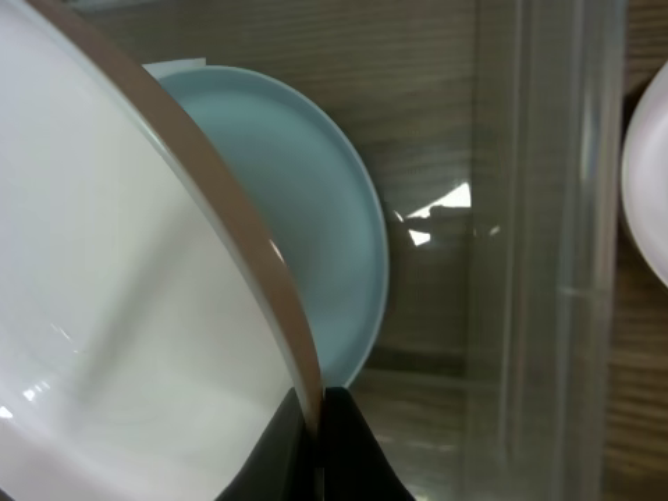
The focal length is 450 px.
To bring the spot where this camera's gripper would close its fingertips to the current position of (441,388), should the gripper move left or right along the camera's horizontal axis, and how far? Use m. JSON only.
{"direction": "right", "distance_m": 0.058}

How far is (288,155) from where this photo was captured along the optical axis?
21.1 cm

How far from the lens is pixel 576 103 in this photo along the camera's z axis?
8.14 inches

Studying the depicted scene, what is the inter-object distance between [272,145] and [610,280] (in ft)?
0.54

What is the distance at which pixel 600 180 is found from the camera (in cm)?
20.6

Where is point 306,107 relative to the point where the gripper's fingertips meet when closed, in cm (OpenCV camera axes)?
(-0.8, -9.7, 10.3)

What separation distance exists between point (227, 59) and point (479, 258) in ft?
0.56

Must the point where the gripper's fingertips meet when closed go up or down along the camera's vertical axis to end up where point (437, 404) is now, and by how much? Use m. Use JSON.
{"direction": "down", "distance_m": 0.042}

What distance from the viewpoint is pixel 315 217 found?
0.690ft

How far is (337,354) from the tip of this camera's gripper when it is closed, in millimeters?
113

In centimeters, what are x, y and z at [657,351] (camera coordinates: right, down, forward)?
(14.1, 4.4, 20.2)

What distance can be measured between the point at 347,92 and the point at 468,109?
6.1 centimetres

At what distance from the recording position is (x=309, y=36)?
236 mm

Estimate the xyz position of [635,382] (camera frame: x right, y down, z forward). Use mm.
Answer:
(133, 58, 205)

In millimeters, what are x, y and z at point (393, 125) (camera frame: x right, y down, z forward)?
(29, -62, 228)

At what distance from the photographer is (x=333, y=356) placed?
8.17 inches

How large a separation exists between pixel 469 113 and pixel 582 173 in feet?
0.19

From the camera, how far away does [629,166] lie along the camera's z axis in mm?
202

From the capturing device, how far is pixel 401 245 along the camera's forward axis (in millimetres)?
229

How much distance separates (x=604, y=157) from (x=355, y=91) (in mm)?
120

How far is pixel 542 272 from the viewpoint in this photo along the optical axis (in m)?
0.21

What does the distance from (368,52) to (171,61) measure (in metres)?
0.11
